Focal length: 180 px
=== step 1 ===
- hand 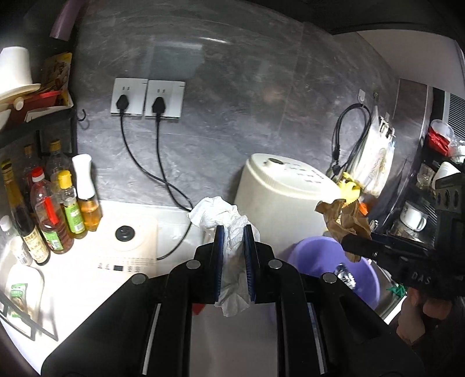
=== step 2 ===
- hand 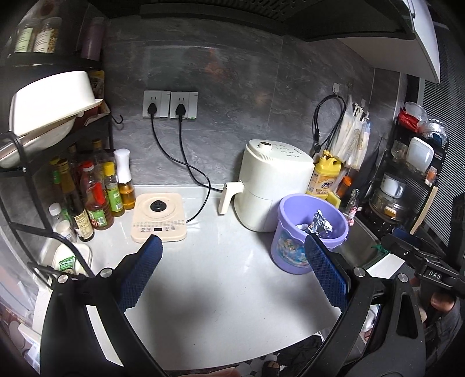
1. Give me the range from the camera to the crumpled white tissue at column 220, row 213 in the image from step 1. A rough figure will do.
5 inches
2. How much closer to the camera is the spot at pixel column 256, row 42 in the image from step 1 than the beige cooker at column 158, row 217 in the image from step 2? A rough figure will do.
7 inches
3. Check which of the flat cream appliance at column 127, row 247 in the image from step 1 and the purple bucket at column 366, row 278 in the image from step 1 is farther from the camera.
the flat cream appliance
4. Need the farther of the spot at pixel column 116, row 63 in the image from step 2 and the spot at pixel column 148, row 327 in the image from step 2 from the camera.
the spot at pixel column 116, row 63 in the image from step 2
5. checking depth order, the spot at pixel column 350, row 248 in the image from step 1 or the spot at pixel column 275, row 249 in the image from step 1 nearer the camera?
the spot at pixel column 350, row 248 in the image from step 1
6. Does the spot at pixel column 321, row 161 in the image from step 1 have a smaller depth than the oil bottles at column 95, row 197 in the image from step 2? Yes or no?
no
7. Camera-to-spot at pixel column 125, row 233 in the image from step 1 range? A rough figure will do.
15 inches
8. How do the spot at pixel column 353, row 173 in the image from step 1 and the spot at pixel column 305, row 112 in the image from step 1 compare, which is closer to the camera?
the spot at pixel column 305, row 112 in the image from step 1
